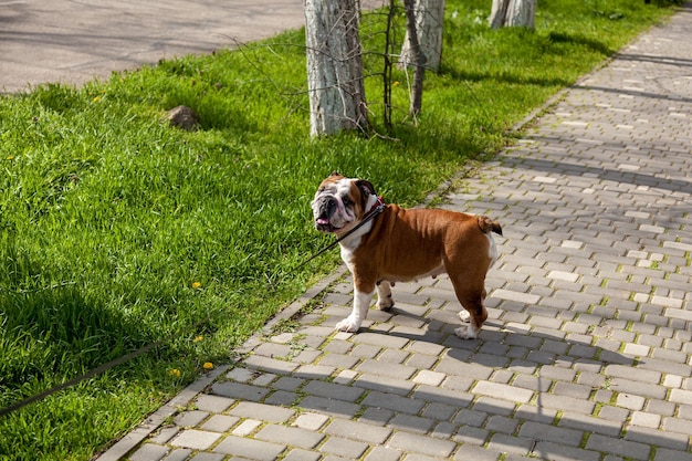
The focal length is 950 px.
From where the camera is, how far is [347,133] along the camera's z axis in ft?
34.1

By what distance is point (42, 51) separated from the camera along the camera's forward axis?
1414cm

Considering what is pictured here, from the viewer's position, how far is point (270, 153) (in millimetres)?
9773

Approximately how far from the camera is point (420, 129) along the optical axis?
11.1 meters

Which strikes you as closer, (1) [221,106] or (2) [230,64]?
(1) [221,106]

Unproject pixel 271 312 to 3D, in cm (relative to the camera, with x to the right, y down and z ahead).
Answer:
(-51, 56, 652)

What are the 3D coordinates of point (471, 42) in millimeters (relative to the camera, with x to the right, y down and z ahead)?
(2377, -3561, 18000)

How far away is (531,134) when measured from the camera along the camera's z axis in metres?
12.3

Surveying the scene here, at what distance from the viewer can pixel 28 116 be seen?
970 cm

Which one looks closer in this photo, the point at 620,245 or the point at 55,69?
the point at 620,245

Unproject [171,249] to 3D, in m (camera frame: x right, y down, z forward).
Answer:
(-1.30, 0.14, 7.09)

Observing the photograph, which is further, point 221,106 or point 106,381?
point 221,106

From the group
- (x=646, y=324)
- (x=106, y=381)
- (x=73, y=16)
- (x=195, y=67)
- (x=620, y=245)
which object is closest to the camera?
(x=106, y=381)

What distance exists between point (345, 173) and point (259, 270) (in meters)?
2.21

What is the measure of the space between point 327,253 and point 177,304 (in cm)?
172

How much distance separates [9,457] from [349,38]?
666 cm

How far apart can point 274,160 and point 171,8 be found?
10994mm

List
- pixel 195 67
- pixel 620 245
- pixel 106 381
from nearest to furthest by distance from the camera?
pixel 106 381, pixel 620 245, pixel 195 67

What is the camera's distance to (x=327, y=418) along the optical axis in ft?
16.9

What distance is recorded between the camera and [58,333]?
18.6 ft

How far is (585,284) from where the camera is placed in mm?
7262

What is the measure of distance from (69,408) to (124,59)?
32.5 feet

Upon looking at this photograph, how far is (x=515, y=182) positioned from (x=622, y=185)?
1.15 m
